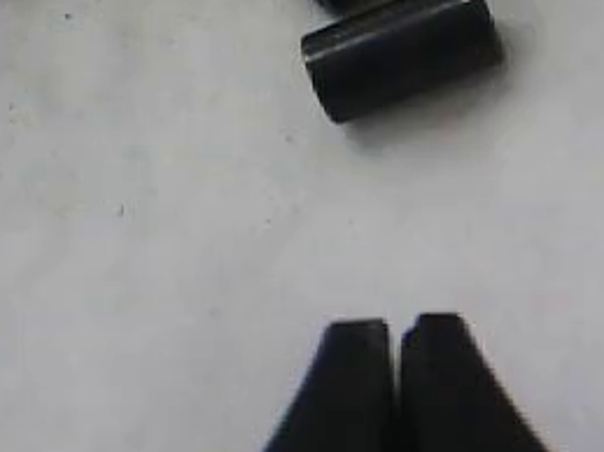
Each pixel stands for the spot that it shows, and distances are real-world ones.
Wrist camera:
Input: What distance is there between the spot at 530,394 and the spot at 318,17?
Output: The straight-line distance between the spot at 530,394 and the spot at 318,17 is 3.5 in.
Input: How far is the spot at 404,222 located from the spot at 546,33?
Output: The real-world distance between the spot at 404,222 and the spot at 546,33 is approximately 1.8 in.
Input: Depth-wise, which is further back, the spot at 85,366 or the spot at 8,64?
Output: Between the spot at 8,64 and the spot at 85,366, the one that lies farther from the camera is the spot at 8,64.
